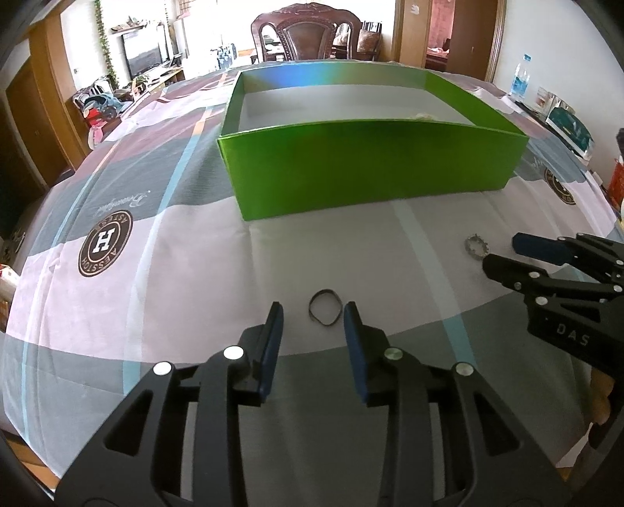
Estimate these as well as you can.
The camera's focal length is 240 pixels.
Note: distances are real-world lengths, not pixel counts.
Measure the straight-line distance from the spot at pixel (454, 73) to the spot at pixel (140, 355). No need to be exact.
372 centimetres.
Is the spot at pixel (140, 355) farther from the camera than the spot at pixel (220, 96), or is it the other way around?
The spot at pixel (220, 96).
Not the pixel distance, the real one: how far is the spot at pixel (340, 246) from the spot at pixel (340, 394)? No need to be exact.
10 centimetres.
